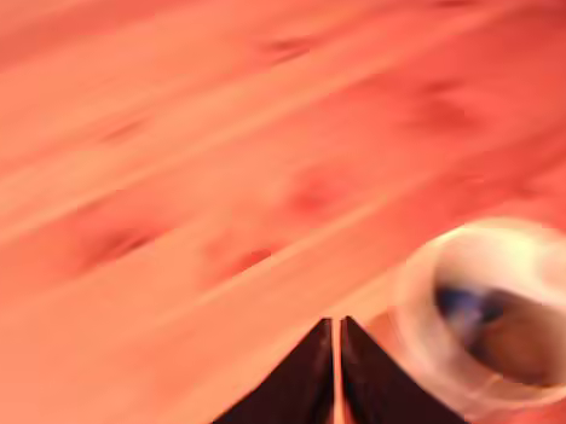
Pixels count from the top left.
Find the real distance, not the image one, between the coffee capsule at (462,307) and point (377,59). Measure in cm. 23.1 cm
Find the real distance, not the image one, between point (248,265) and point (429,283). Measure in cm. 11.2 cm
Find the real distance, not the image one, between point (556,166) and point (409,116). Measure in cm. 10.8 cm
